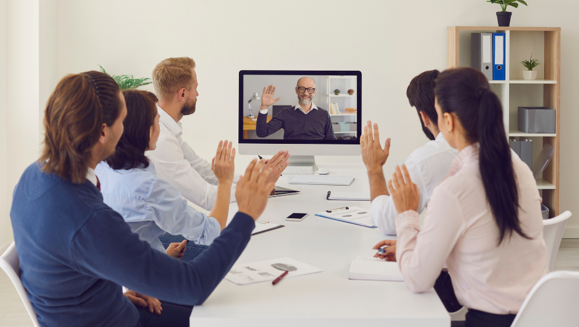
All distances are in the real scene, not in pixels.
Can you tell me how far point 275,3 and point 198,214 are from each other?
2.79 m

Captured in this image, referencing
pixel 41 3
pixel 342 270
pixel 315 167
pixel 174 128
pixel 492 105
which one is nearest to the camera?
pixel 492 105

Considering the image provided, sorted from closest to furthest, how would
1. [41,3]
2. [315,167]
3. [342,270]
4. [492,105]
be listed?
[492,105]
[342,270]
[315,167]
[41,3]

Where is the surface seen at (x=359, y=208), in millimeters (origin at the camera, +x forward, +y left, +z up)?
(1988, -295, -189)

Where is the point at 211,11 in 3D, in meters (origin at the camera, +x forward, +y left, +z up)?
(3.88, 0.64, 1.24)

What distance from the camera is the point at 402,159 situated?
3984 millimetres

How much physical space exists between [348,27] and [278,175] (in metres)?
2.17

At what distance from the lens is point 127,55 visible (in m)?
3.89

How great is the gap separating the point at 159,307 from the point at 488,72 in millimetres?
3123

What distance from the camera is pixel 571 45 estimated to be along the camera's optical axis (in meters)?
3.85

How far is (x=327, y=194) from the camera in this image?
2.30 metres

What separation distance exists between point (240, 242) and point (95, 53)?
3.38 meters

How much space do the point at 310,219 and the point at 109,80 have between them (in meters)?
1.03

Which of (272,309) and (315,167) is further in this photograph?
(315,167)

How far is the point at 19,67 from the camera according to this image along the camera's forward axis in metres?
3.49

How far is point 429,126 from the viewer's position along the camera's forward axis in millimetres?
1637

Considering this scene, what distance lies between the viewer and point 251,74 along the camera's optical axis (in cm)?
270

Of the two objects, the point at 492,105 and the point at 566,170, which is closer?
the point at 492,105

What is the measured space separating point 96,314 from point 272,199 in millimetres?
1273

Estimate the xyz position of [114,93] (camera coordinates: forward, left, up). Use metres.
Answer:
(1.01, 0.38, 0.15)

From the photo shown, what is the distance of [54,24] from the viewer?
12.5 feet

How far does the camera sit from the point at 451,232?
103 centimetres

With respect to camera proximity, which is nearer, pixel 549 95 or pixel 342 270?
pixel 342 270
